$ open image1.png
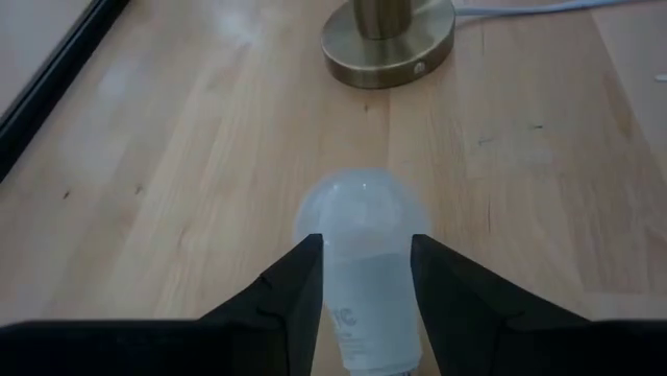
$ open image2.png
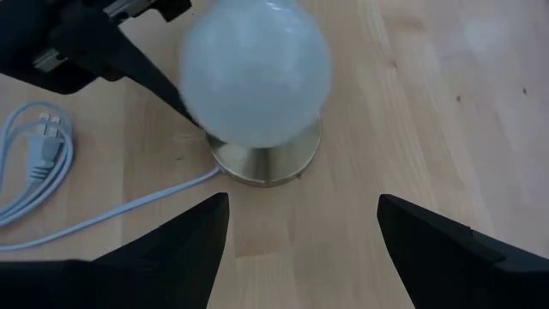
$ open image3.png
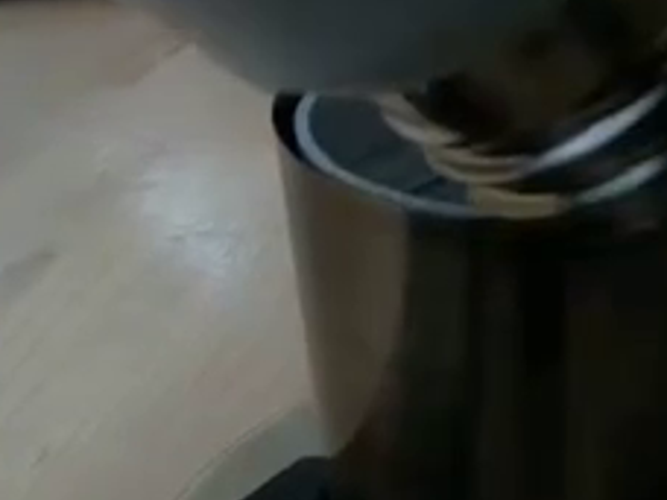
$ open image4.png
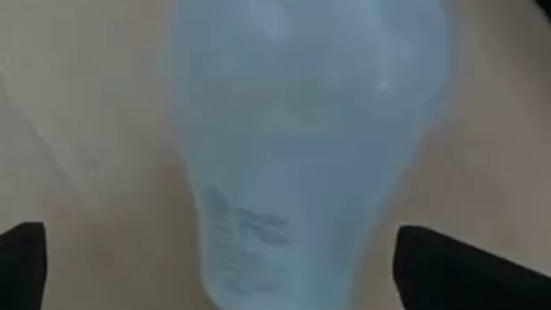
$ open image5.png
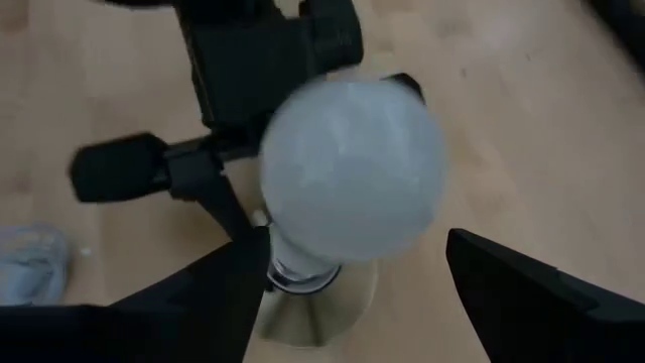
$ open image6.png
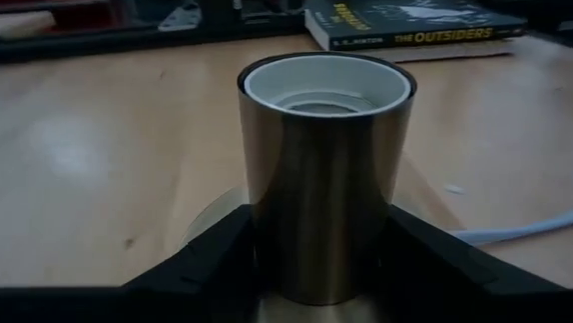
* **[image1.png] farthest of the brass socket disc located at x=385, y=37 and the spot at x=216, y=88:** The spot at x=216, y=88
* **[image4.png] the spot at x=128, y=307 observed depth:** 14.4 cm
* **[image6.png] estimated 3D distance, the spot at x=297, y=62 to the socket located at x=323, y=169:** 3.7 cm
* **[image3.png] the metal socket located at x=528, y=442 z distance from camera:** 7.1 cm
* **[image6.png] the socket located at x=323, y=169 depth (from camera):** 7.1 cm
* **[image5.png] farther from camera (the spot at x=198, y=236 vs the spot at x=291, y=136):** The spot at x=198, y=236
